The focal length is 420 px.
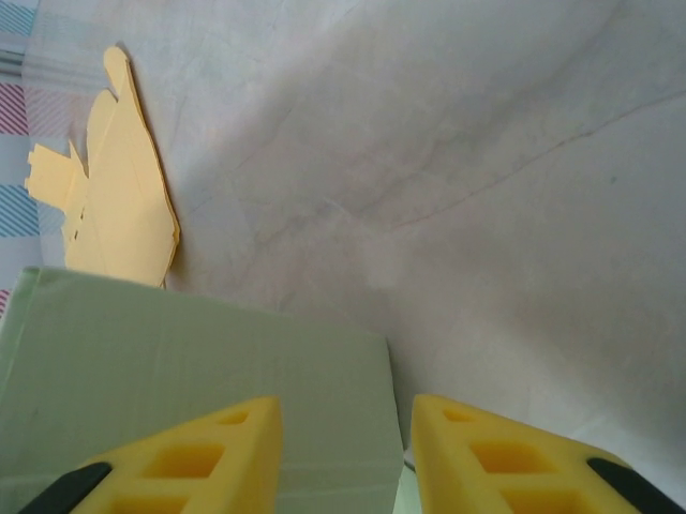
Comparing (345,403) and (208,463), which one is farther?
(345,403)

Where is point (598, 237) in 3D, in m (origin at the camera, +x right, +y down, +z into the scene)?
(0.058, -0.005, 0.093)

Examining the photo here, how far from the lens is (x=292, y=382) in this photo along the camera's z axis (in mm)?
114

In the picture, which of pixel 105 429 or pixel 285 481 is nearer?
pixel 105 429

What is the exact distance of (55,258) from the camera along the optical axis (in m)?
0.58

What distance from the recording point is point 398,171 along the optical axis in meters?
0.13

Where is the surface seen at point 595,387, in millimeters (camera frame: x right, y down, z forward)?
(59, 30, 96)

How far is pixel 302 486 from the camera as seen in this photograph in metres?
0.11

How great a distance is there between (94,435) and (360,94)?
4.76 inches

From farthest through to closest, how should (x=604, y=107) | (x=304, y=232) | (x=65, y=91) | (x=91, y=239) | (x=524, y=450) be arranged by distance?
(x=65, y=91)
(x=91, y=239)
(x=304, y=232)
(x=604, y=107)
(x=524, y=450)

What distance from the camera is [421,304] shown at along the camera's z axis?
0.427 ft

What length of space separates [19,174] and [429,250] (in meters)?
0.83

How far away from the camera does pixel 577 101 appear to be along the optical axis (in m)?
0.09

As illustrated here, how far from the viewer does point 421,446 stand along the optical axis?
0.08 m

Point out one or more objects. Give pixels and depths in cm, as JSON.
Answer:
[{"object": "flat green panel", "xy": [182, 353], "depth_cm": 9.8}]

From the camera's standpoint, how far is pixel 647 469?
0.09 metres

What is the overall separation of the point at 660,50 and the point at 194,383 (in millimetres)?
121

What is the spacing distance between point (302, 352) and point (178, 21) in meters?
0.22
